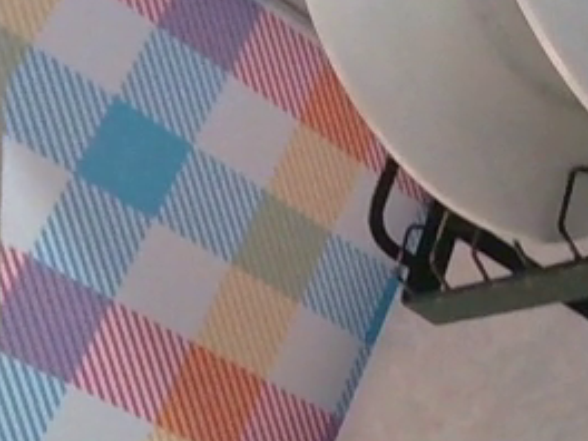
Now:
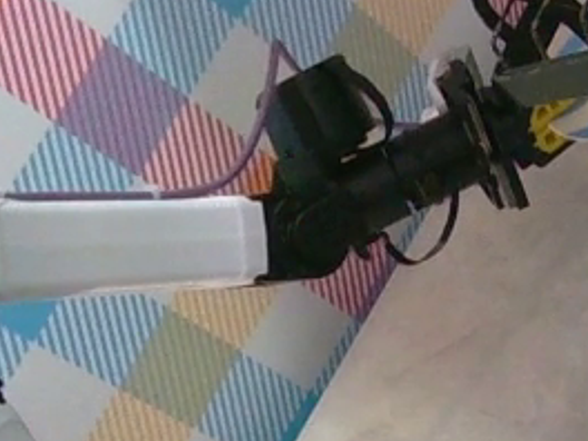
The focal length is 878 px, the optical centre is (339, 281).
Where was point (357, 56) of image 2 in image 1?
[273, 240]
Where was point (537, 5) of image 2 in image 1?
[432, 237]
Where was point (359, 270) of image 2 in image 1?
out of view
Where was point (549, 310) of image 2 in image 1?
out of view
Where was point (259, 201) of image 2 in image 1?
moved
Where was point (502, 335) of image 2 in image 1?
out of view
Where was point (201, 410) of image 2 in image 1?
out of view
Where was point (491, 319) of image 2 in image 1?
out of view
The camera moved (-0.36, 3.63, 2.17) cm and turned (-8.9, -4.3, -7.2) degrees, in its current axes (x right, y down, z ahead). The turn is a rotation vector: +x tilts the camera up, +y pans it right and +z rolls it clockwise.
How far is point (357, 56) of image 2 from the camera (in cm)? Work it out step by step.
In image 1: (273, 240)
Lens distortion: small
Corrected for the turn = (273, 240) rotated by (8.9, 4.3, 7.2) degrees = (353, 98)
Disparity in y = 98 - 56 = 42 px
Pixels from centre = 98 - 281 = -183 px
Depth = (focal length * move down - pixels from centre * move ahead) / disparity = (878 * 3.63 - (-183) * 2.17) / 42 = (3187.14 - (-397.11)) / 42 = 3584.25 / 42 = 85.3 cm
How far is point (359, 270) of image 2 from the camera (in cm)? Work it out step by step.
In image 1: out of view, so can't triangulate
Depth ≈ 90.0 cm
